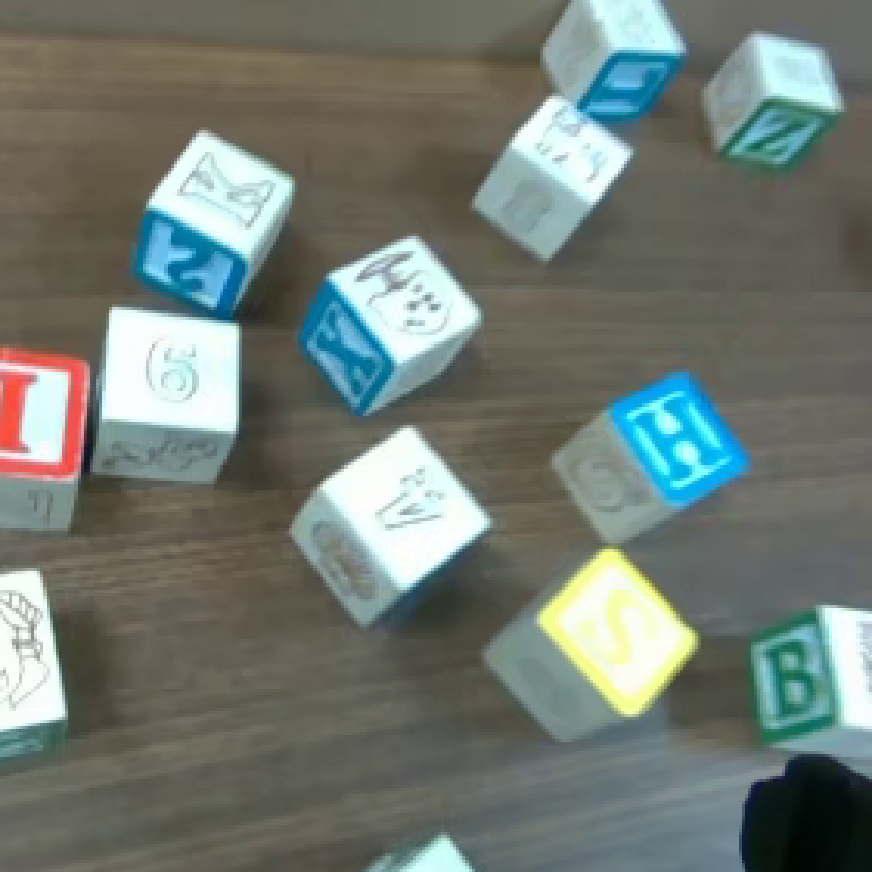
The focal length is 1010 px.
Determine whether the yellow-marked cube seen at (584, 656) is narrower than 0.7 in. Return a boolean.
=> false
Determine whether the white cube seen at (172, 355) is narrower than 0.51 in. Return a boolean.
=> false
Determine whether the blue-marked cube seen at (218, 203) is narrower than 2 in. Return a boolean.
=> true
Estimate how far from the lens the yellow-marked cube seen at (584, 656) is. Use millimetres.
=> Around 222 mm.
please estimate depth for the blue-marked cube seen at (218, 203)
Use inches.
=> 9.9 in from the camera.
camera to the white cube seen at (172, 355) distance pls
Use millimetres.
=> I'd estimate 228 mm.
